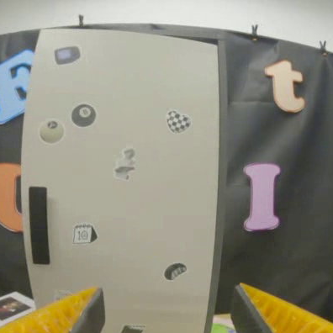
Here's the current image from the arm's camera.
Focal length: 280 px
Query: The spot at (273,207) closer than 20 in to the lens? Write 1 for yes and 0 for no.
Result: 0
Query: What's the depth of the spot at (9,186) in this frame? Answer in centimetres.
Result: I'd say 95.0 cm.
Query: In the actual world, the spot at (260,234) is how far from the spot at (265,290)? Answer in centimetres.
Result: It's about 30.4 cm.
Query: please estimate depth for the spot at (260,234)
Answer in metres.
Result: It's 1.023 m away.
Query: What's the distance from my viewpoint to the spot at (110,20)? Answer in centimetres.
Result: I'd say 111.7 cm.
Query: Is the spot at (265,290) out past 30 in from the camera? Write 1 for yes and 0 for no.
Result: 1
